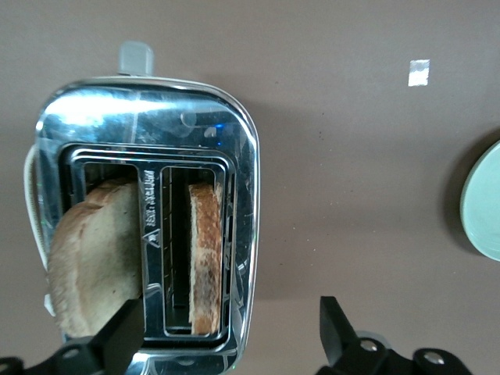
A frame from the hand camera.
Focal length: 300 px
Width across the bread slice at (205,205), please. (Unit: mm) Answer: It's about 18 millimetres across.
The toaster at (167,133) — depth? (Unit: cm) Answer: About 20 centimetres from the camera.
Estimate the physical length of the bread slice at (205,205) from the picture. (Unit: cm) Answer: That's around 10 centimetres.
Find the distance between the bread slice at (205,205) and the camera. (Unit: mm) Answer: Depth: 189 millimetres.
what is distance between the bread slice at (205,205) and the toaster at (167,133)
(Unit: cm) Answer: ~5 centimetres
